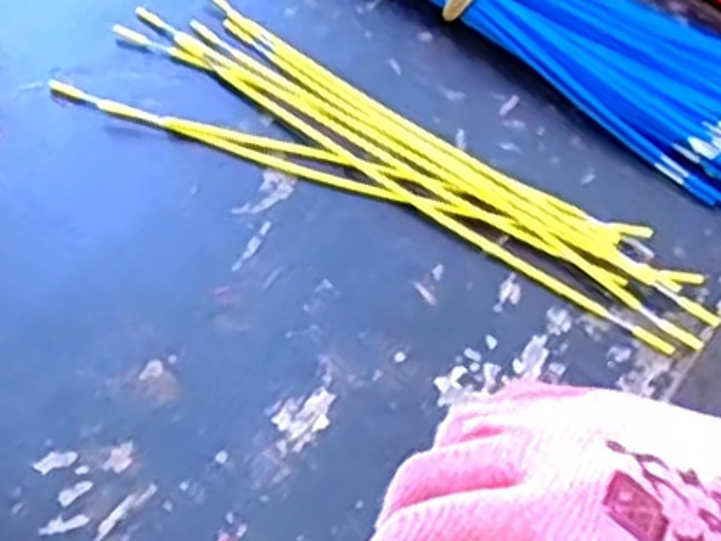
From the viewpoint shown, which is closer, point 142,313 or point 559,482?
point 559,482

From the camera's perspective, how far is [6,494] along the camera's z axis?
1.112ft

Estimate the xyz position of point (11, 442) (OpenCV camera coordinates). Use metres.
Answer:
(-0.113, 0.055, 0.349)

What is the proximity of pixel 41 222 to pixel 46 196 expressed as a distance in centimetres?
1.2

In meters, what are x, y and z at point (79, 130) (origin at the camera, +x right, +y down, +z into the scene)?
(-0.111, -0.055, 0.422)

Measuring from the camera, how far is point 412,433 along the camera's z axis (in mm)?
361

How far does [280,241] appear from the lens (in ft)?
1.32

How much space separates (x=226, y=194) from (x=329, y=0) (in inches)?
4.57

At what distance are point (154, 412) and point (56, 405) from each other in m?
0.03

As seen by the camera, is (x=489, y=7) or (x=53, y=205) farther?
(x=489, y=7)

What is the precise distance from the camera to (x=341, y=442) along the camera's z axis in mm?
358

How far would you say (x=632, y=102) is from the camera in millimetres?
437

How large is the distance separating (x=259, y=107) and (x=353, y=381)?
126 millimetres

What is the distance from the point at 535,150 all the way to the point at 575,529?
8.54 inches

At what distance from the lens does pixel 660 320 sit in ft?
1.28

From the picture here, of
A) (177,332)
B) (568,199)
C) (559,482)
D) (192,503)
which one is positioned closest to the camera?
(559,482)

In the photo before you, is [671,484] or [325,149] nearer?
[671,484]

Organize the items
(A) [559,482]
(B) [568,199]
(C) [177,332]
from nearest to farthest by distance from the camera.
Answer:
1. (A) [559,482]
2. (C) [177,332]
3. (B) [568,199]

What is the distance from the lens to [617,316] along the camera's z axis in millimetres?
391

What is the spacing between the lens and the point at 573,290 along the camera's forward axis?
39.6 cm

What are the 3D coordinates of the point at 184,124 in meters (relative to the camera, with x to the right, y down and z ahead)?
(-0.070, -0.058, 0.425)

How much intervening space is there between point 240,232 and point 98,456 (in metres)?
0.10

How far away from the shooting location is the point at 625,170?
0.43 meters
